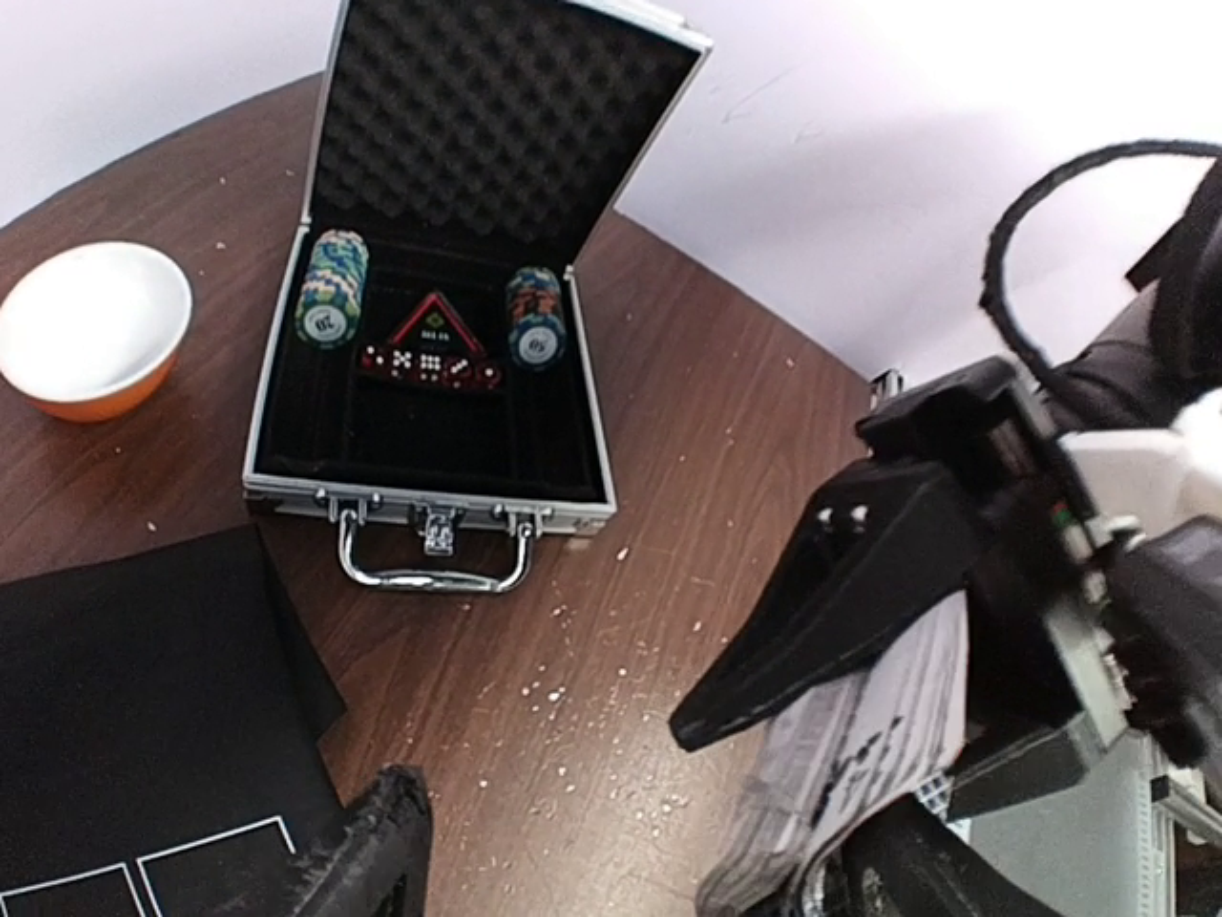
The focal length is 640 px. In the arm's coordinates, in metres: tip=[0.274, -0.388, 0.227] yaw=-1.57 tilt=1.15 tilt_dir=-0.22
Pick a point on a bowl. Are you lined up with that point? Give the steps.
Bowl: pixel (96, 319)
Where the gripper would land, going straight down: (434, 860)
Offset right in the picture ≈ -0.260 m
Offset up in the picture ≈ 0.225 m
Picture right, in the arm's axes = (cos(yaw), sin(yaw)) = (cos(-1.57), sin(-1.57)) = (0.001, -1.000)
Picture up, in the arm's axes = (-sin(yaw), cos(yaw)) = (1.000, 0.001)
Move = offset right * picture right + offset up * picture up = -0.260 * (0.001, -1.000) + 0.225 * (1.000, 0.001) = (0.225, 0.260) m
New position = tip + move = (0.274, -0.388) + (0.225, 0.260) = (0.499, -0.128) m
Length of the move = sqrt(0.225^2 + 0.260^2) = 0.344 m
Lined up (within 0.02 m)? 0.344 >= 0.02, so no
